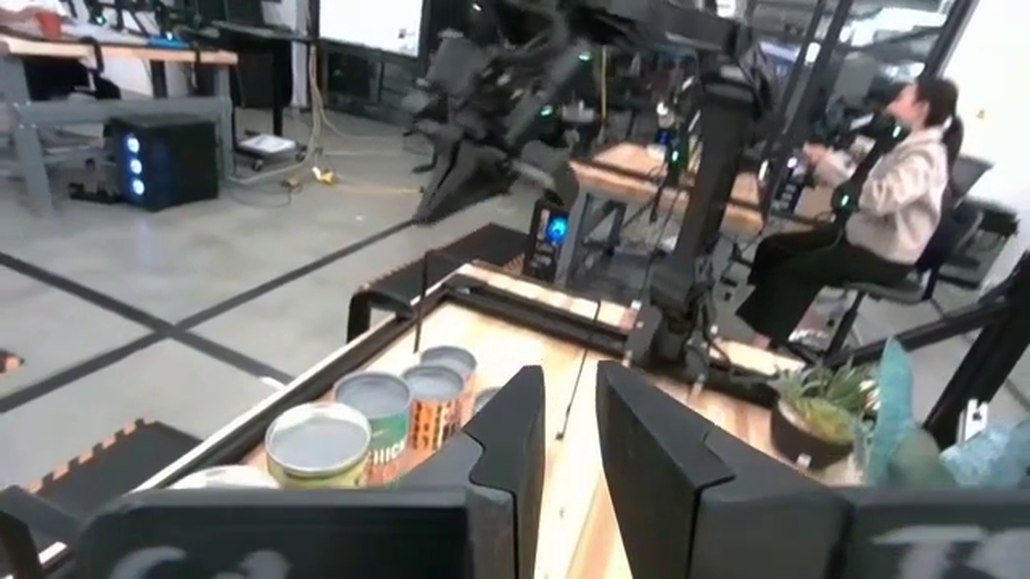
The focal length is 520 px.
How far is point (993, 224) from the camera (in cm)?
310.5
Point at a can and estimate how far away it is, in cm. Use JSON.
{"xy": [319, 435], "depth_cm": 35.7}
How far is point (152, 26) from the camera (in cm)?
342.1
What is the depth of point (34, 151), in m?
2.853
